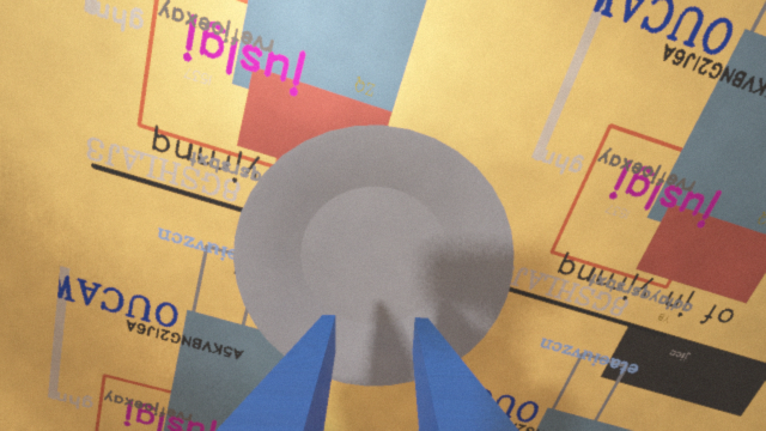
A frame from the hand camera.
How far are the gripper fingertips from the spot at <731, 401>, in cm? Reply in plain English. The separation between the fingertips and the spot at <731, 401> measures 27.5 cm.
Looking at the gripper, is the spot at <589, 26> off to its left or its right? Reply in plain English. The side of the gripper that the spot at <589, 26> is on is the right.
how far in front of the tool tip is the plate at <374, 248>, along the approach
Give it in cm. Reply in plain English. For the fingertips to be even with the plate at <374, 248>, the arm must advance 8.2 cm.
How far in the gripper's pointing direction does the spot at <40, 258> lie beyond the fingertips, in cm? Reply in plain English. The gripper's remaining advance to be level with the spot at <40, 258> is 8.6 cm.
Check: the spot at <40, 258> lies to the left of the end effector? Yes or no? Yes
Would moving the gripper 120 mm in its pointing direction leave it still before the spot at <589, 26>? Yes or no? No
